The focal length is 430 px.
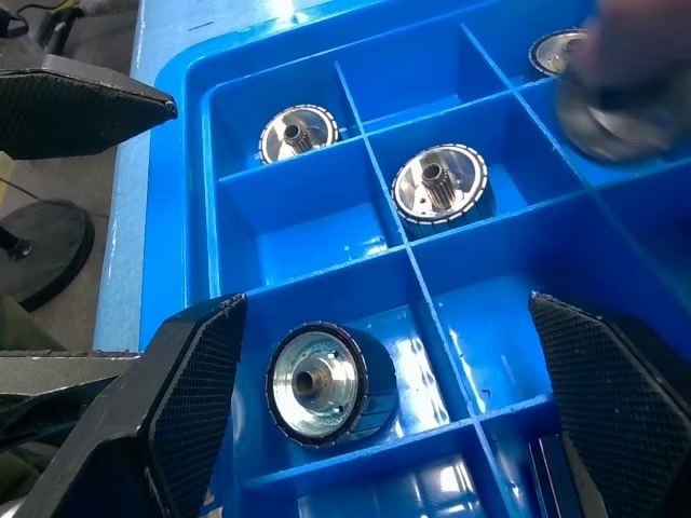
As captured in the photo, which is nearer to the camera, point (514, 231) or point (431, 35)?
point (514, 231)

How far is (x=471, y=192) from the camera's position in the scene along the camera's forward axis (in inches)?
5.58

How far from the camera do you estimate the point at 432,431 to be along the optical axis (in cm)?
9.6

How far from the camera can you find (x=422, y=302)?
0.122 m

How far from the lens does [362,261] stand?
0.124 m

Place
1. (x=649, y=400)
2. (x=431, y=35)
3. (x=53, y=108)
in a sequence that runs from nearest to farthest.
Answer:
(x=649, y=400)
(x=53, y=108)
(x=431, y=35)

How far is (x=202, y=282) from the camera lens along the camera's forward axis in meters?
0.126

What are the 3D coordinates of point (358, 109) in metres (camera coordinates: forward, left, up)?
(0.194, -0.009, 0.067)

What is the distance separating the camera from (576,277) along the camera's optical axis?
0.452 ft

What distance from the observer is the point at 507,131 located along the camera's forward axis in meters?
0.159

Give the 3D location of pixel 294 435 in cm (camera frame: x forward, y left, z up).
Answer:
(11.7, 1.3, -4.9)

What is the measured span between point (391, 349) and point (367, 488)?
0.139 ft

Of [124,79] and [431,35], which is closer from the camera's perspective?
[124,79]

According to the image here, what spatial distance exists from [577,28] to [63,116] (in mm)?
193

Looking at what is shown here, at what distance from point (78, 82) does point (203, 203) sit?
5.2 cm

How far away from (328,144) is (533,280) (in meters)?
0.092

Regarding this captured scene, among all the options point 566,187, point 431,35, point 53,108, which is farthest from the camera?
point 431,35

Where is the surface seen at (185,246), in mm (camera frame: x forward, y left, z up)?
(126, 46, 3)

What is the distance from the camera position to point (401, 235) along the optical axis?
0.424 feet

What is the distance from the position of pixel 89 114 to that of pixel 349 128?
0.345ft

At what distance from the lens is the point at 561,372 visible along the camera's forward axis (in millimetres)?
88

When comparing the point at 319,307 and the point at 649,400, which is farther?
the point at 319,307

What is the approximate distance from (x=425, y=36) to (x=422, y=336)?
0.122 meters
